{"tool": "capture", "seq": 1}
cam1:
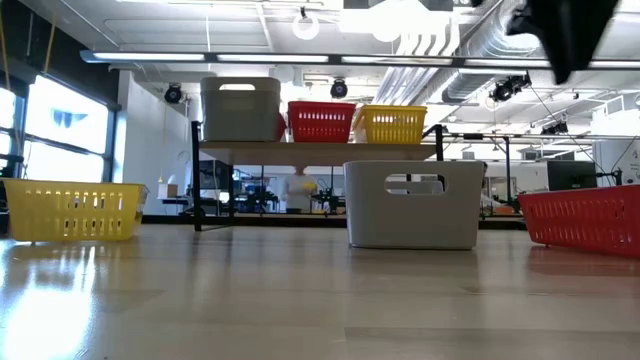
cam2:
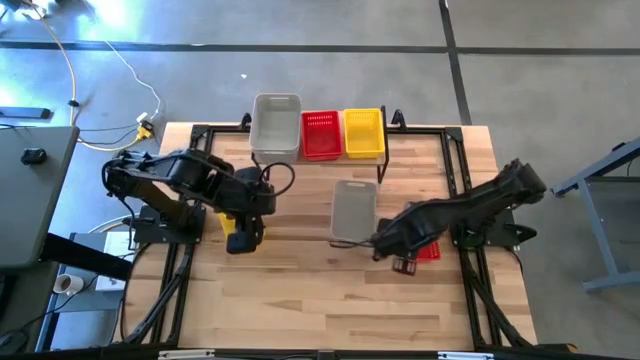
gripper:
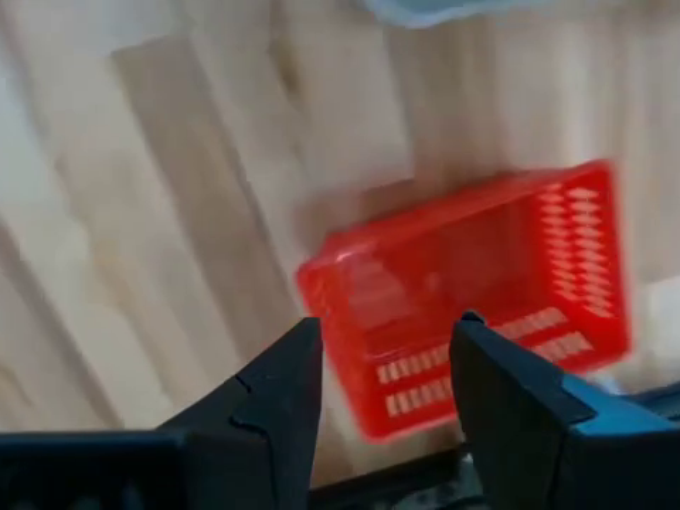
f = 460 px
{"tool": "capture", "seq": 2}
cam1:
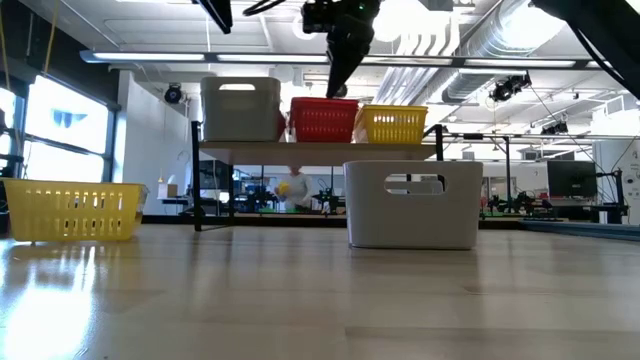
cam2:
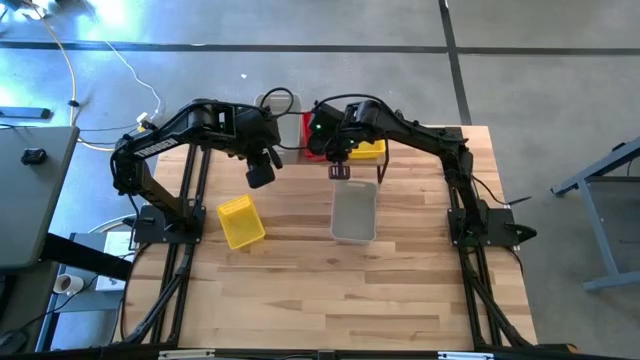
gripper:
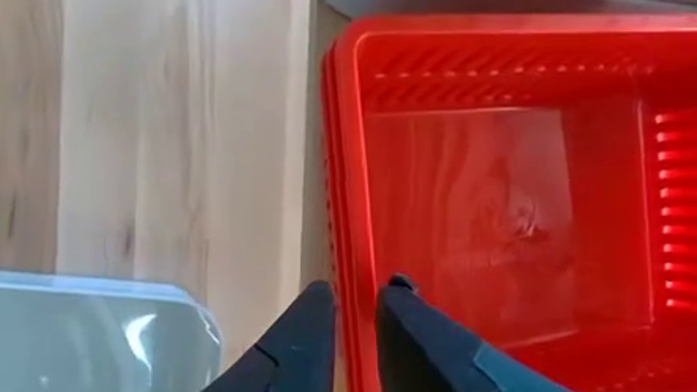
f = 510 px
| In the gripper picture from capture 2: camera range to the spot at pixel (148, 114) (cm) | 30.3 |
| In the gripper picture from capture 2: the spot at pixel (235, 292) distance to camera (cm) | 31.8 |
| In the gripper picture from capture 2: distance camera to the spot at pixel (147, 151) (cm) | 30.2 |
